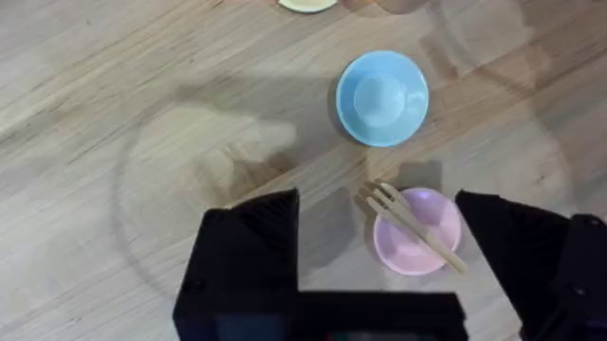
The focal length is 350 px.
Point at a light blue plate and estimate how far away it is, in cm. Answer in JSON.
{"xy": [382, 86], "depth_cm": 29.6}
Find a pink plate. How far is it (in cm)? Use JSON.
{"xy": [408, 256], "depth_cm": 31.3}
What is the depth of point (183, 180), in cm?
29.4
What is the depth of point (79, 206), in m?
0.289
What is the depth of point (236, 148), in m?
0.295
